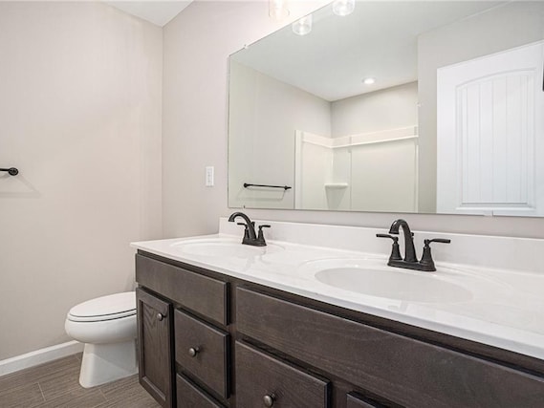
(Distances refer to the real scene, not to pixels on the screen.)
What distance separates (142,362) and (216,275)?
0.81 meters

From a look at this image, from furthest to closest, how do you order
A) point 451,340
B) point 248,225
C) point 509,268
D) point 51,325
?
1. point 51,325
2. point 248,225
3. point 509,268
4. point 451,340

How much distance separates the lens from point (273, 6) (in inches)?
60.8

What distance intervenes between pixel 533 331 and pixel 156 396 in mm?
1432

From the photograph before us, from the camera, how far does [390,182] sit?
3.92 feet

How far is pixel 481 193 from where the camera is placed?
972mm

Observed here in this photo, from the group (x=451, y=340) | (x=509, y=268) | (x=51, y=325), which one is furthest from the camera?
(x=51, y=325)

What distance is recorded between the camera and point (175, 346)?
1.24 m

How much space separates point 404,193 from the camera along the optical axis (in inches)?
45.2

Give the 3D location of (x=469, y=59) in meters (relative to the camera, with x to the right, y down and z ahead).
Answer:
(0.66, -0.48, 0.99)

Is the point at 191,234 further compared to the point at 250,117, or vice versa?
the point at 191,234

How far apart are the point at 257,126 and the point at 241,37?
55 centimetres

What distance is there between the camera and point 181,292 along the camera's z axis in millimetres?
1193

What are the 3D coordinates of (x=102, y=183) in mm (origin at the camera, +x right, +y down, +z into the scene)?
(-1187, -141, 2202)

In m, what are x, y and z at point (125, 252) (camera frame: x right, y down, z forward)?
(-1.09, 0.36, 2.33)

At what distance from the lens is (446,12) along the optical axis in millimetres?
1063

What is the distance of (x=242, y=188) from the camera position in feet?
5.99

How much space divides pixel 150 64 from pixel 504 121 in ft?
7.91

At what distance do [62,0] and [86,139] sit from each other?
884 millimetres

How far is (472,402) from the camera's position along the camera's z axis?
487 millimetres

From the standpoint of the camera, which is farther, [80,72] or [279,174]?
[80,72]

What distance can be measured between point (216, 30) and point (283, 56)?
0.66 metres

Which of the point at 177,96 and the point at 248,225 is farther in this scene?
the point at 177,96
